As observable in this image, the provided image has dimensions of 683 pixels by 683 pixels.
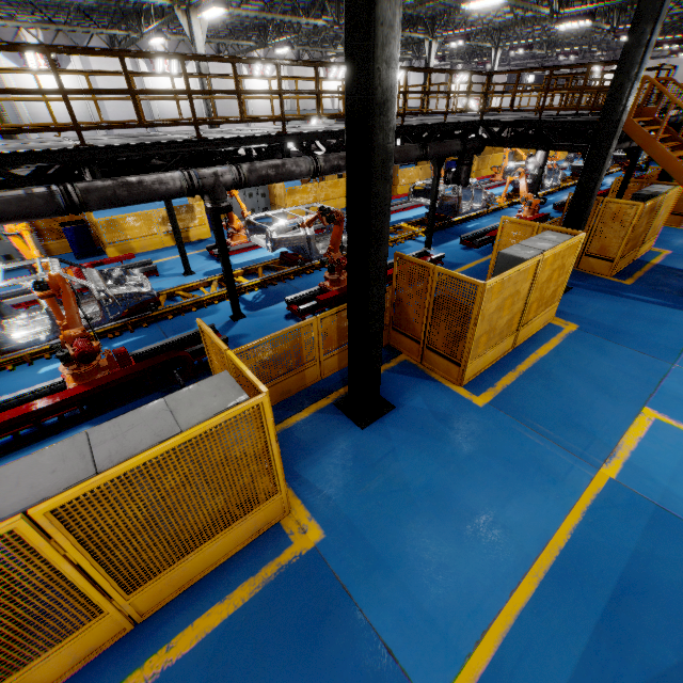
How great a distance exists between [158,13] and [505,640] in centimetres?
2508

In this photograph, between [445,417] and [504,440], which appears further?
[445,417]

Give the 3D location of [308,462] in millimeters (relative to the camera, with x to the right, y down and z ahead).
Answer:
(-520, 1936, 5457)

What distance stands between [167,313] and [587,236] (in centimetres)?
1311

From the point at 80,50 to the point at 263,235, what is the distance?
258 inches

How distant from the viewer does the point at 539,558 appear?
167 inches

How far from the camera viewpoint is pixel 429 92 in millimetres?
10039

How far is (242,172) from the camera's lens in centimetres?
721

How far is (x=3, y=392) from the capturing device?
699 cm

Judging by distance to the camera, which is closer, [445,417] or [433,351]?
[445,417]

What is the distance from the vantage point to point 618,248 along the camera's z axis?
34.6 ft

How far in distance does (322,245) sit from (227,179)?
18.8 feet

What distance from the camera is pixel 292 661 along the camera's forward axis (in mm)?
3502

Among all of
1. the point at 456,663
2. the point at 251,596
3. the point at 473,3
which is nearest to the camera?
the point at 456,663

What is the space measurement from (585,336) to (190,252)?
13528 mm

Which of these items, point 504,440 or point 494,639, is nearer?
point 494,639

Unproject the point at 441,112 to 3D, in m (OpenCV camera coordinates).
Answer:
(3.12, -7.15, 10.66)

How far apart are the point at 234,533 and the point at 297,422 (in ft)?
7.27

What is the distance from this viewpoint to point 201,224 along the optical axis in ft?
48.5

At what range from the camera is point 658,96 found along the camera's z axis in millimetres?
10992

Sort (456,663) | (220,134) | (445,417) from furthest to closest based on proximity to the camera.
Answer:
(220,134) > (445,417) > (456,663)

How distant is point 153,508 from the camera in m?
3.25

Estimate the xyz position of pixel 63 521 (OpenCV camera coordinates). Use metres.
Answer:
(-2.31, 1.49, 2.84)
